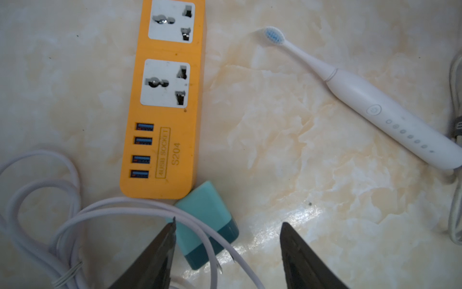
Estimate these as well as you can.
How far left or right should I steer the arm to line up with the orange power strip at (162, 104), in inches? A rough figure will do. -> Maybe 2in to the left.
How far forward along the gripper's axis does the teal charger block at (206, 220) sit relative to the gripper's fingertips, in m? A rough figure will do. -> Something like 0.02m.
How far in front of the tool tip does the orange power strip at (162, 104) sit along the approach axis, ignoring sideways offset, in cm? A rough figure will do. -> Looks like 6cm.
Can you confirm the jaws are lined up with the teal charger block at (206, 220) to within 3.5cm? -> Yes.
